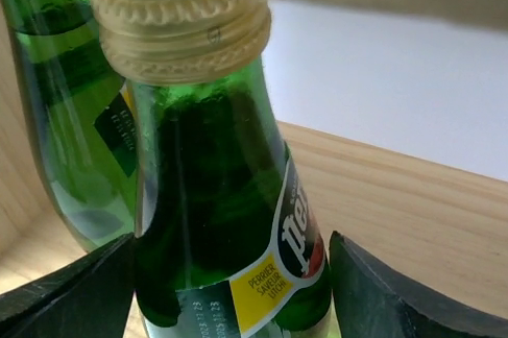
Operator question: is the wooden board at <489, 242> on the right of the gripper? Yes.
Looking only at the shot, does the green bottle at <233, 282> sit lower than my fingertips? Yes.
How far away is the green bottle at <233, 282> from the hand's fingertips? 45 mm.
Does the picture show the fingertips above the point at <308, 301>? Yes.
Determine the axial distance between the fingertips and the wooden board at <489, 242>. 34 mm.
